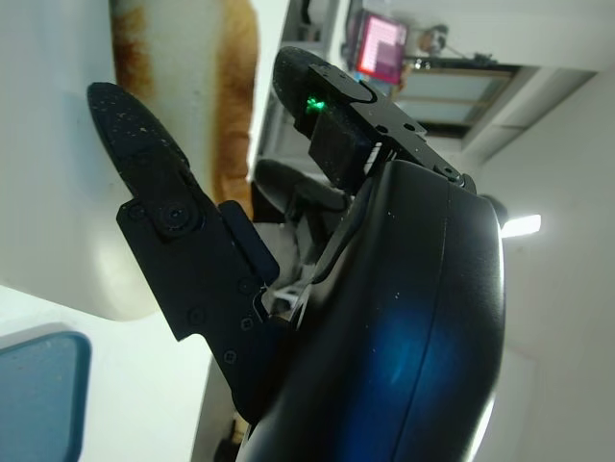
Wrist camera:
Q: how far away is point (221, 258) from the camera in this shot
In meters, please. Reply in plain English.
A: Point (221, 258) has a depth from the camera of 0.072 m.
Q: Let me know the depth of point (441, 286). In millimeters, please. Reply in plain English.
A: Point (441, 286) has a depth from the camera of 59 mm.
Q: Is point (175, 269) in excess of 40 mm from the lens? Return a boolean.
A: True
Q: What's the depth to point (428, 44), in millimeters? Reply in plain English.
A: The range from the camera to point (428, 44) is 2798 mm.
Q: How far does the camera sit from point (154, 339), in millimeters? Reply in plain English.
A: Looking through the camera, point (154, 339) is about 391 mm away.
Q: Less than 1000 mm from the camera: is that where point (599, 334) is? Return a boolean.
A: False
